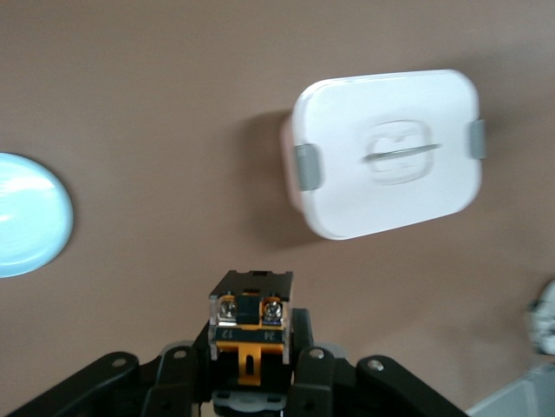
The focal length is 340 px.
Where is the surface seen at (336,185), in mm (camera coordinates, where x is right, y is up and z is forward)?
(82, 40, 498)

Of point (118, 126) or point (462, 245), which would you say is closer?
point (118, 126)

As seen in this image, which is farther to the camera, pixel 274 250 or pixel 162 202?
pixel 274 250

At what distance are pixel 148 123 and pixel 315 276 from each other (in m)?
0.42

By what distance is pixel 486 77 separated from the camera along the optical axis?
0.75 meters

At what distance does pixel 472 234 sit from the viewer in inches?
31.25

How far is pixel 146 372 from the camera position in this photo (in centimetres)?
11.3

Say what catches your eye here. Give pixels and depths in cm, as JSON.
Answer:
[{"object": "orange switch", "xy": [250, 326], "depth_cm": 12.0}]

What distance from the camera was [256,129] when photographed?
0.61 metres

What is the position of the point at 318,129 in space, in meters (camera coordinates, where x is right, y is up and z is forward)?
(0.055, 0.118, 0.479)

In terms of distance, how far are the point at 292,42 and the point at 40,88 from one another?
415 millimetres

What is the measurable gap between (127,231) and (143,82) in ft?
0.81

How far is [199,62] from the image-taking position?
1.847ft

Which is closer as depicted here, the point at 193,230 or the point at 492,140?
the point at 193,230

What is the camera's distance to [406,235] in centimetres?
73.6

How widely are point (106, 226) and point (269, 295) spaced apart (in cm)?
51.4

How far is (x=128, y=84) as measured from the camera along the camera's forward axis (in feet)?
1.76

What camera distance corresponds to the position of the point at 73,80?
20.15 inches
